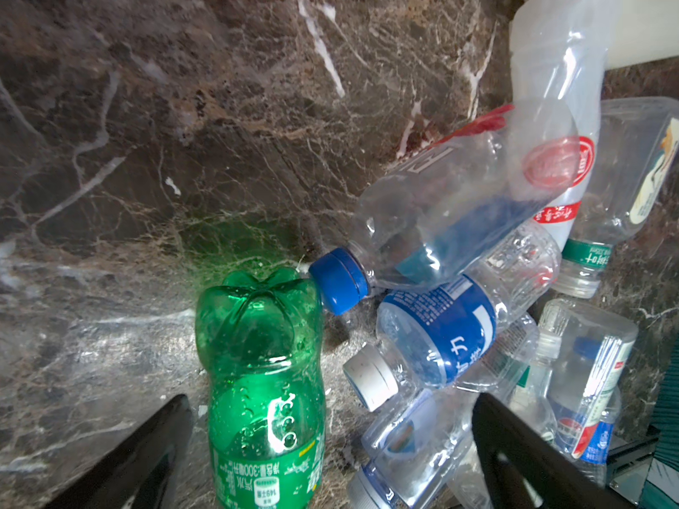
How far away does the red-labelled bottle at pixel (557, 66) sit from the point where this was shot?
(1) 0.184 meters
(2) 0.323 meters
1
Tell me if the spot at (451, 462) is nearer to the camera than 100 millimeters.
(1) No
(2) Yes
1
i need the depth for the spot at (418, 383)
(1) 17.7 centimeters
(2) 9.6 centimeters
1
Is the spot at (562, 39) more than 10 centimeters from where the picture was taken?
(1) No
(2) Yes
2
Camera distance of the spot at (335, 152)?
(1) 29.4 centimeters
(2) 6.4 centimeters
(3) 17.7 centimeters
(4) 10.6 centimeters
3
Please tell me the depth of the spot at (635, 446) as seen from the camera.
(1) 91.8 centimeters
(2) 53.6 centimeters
2
